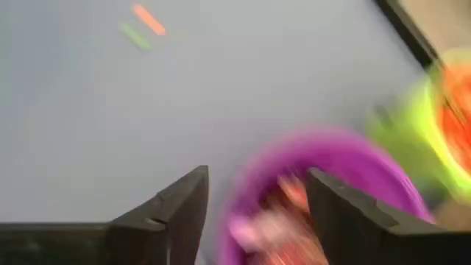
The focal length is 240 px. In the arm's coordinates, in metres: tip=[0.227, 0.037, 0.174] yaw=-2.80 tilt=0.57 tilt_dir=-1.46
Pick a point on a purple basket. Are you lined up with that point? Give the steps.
Purple basket: pixel (360, 162)
Going straight down, the gripper lands at: (223, 177)
Offset right in the image: about 0.108 m
Offset up in the image: about 0.012 m
Image right, in the arm's axes = (cos(yaw), sin(yaw)) = (cos(-2.80), sin(-2.80)) = (-0.942, -0.335)
Image up, in the arm's axes = (-sin(yaw), cos(yaw)) = (0.335, -0.942)
Move = offset right * image right + offset up * image up = 0.108 * (-0.942, -0.335) + 0.012 * (0.335, -0.942) = (-0.098, -0.047) m
Target = tip + move = (0.227, 0.037) + (-0.098, -0.047) = (0.129, -0.010) m
Distance to move = sqrt((-0.098)^2 + (-0.047)^2) = 0.109 m
Lined up (within 0.02 m)? 0.109 >= 0.02, so no
